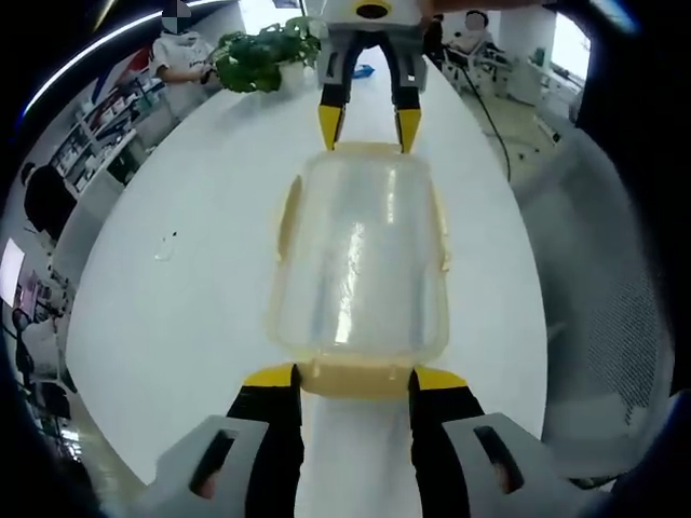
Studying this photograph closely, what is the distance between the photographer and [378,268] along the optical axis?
202 millimetres

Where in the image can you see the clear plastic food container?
(358,259)

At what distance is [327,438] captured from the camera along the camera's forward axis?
17.4 cm

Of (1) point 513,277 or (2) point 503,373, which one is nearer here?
(2) point 503,373

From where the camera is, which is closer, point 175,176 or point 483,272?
point 483,272

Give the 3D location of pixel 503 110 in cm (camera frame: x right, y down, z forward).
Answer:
(184.1, -180.5, 188.3)

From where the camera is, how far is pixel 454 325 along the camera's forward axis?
0.219 meters

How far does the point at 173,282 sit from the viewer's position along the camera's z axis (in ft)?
0.926

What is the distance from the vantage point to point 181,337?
0.779ft

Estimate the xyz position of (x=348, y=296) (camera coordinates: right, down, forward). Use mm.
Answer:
(-4, 32, 192)

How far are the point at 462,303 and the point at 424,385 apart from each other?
17.1cm

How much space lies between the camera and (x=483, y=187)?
1.013ft

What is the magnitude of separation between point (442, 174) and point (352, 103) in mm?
339

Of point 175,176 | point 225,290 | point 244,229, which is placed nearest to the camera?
point 225,290

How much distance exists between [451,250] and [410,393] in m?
0.206

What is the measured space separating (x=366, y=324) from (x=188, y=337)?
0.245 meters

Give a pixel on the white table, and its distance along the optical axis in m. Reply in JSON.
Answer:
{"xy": [185, 281], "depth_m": 0.281}

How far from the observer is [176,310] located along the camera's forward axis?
258 mm

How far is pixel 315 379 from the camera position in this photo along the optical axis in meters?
0.105

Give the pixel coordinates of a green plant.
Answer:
[257,54]
